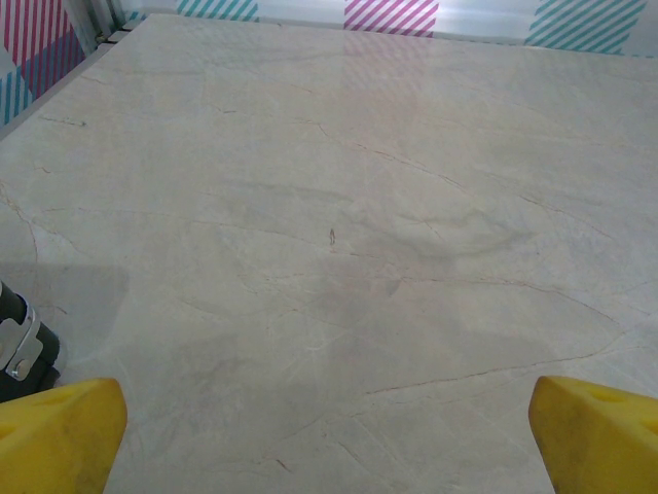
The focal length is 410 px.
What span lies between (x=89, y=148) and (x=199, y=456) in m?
0.20

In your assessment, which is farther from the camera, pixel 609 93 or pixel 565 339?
pixel 609 93

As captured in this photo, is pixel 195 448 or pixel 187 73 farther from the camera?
pixel 187 73

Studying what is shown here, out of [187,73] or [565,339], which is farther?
[187,73]

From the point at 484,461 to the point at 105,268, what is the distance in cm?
18.2

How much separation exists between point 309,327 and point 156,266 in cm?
8.1

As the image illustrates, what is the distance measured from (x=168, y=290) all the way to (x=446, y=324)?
12.6 cm

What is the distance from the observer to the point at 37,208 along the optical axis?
0.22 meters

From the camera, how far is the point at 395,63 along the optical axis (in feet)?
1.10

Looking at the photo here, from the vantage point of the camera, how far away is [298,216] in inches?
8.56

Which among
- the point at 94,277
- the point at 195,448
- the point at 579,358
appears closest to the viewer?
the point at 195,448

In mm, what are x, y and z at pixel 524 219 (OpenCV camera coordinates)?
(110, -16, 219)

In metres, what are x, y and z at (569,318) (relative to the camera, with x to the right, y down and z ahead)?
(0.110, 0.031, 0.179)

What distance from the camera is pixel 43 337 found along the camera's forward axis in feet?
0.45

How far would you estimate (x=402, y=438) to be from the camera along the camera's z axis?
14.6cm

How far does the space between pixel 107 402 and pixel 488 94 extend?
1.042 ft

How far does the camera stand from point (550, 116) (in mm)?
287

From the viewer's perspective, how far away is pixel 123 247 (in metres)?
0.20

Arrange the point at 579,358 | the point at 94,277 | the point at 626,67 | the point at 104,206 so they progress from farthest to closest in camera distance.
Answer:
the point at 626,67 > the point at 104,206 > the point at 94,277 > the point at 579,358

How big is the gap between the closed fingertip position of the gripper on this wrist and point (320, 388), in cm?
6.7

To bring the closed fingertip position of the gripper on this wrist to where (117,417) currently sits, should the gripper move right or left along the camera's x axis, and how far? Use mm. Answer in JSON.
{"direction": "left", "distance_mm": 48}

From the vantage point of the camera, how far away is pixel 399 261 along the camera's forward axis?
19.8 centimetres

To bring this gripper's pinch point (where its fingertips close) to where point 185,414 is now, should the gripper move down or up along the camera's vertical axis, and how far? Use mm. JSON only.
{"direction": "down", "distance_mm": 27}

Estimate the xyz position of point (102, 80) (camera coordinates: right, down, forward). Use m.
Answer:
(-0.171, -0.130, 0.310)

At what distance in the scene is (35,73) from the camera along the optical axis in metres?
0.37

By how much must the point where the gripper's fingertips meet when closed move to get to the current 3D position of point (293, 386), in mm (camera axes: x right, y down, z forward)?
(-12, 19, 65)

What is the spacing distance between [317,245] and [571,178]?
163mm
